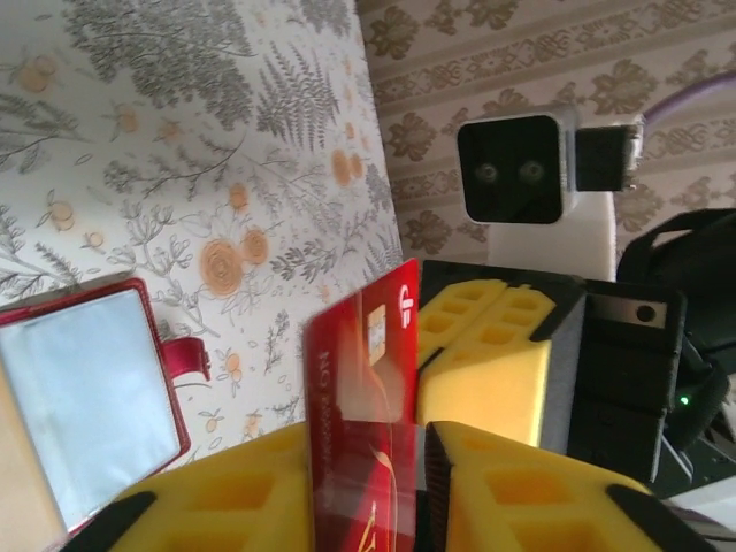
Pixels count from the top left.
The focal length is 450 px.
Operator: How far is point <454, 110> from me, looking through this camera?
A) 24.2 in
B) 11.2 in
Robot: A
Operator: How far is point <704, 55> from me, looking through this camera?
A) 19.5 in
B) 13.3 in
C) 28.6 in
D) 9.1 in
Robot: A
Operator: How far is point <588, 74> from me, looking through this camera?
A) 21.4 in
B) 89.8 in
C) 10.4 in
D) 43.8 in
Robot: A
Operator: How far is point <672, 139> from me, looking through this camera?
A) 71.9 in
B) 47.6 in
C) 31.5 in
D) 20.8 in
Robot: D
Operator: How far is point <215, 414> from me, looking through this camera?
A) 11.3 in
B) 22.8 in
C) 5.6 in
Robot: A
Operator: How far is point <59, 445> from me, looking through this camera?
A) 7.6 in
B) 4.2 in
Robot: A
